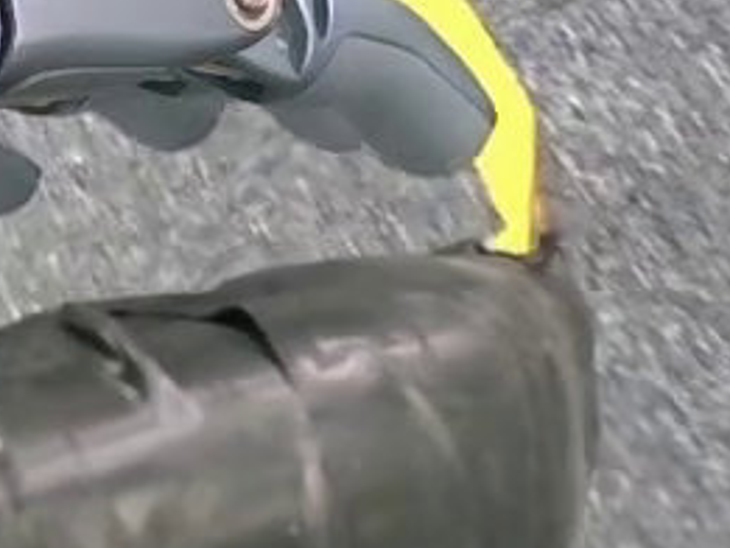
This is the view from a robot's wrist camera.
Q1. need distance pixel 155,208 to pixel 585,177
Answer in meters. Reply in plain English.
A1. About 0.252 metres, straight-line.

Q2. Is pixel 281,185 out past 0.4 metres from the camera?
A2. Yes.

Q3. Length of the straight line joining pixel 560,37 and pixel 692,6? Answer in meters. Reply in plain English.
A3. I get 0.069 metres.

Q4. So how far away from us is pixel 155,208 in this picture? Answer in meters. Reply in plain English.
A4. 0.744 metres from the camera.

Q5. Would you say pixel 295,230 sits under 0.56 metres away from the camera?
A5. No.

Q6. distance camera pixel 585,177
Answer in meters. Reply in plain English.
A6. 0.692 metres, roughly.

